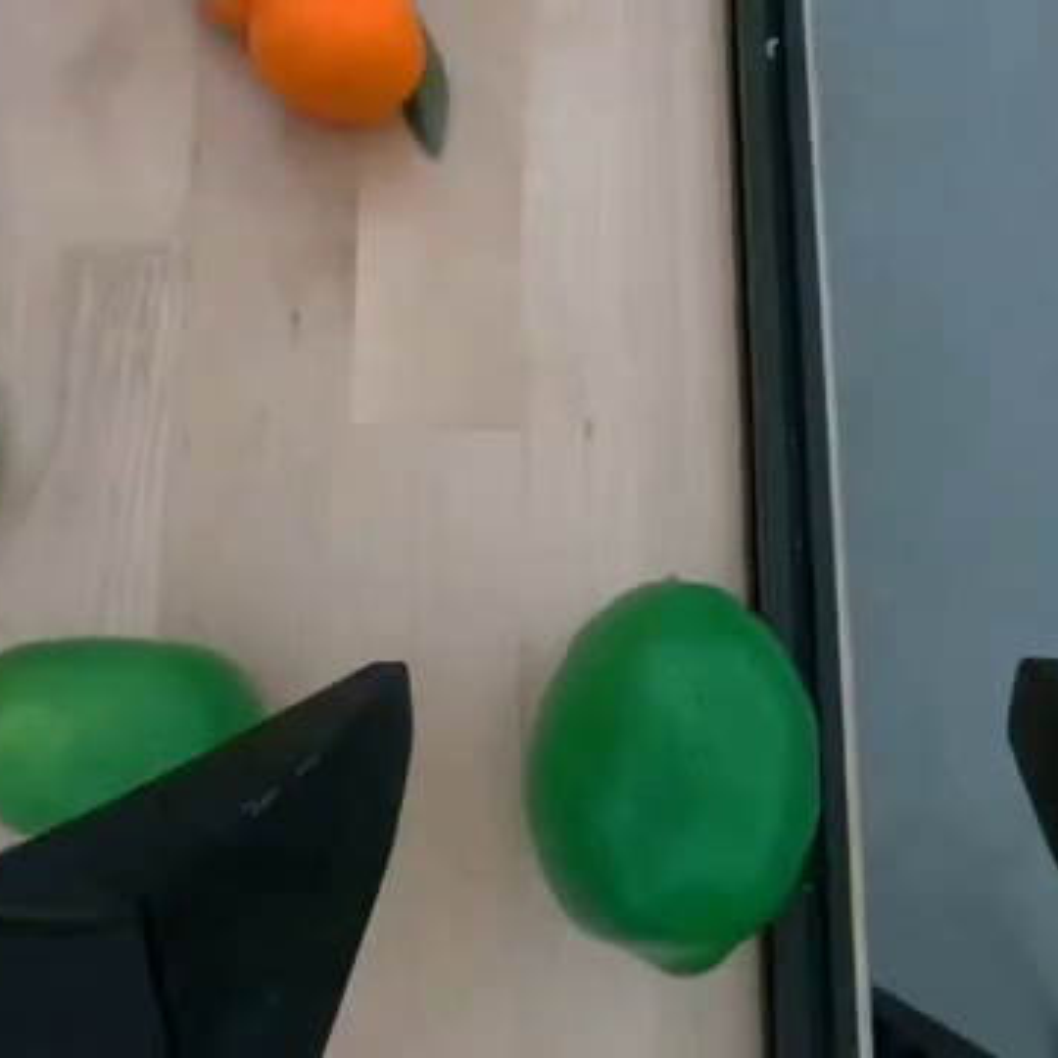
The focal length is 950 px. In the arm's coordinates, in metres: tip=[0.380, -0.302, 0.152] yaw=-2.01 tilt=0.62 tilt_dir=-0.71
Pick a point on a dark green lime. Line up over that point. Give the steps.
Dark green lime: at (674, 771)
Where the gripper would land: (571, 729)
Error right in the image ≈ 0.021 m
Error up in the image ≈ -0.009 m
Image right, in the arm's axes = (cos(yaw), sin(yaw)) = (cos(-2.01), sin(-2.01)) = (-0.425, -0.905)
Image up, in the arm's axes = (-sin(yaw), cos(yaw)) = (0.905, -0.425)
Move = error right × image right + error up × image up = 0.021 × (-0.425, -0.905) + (-0.009) × (0.905, -0.425) = (-0.017, -0.015) m
New position = tip + move = (0.380, -0.302) + (-0.017, -0.015) = (0.363, -0.317) m
Length of the move = √((-0.017)² + (-0.015)²) = 0.023 m
Already lined up (within 0.02 m)? 0.023 ≥ 0.02, so no
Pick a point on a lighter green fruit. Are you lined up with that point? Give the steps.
Lighter green fruit: at (104, 730)
Where the gripper would land: (571, 729)
Error right in the image ≈ -0.100 m
Error up in the image ≈ -0.002 m
Image right, in the arm's axes = (cos(yaw), sin(yaw)) = (cos(-2.01), sin(-2.01)) = (-0.425, -0.905)
Image up, in the arm's axes = (-sin(yaw), cos(yaw)) = (0.905, -0.425)
Move = error right × image right + error up × image up = -0.100 × (-0.425, -0.905) + (-0.002) × (0.905, -0.425) = (0.041, 0.091) m
New position = tip + move = (0.380, -0.302) + (0.041, 0.091) = (0.421, -0.211) m
Length of the move = √(0.041² + 0.091²) = 0.100 m
Lined up (within 0.02 m)? 0.100 ≥ 0.02, so no
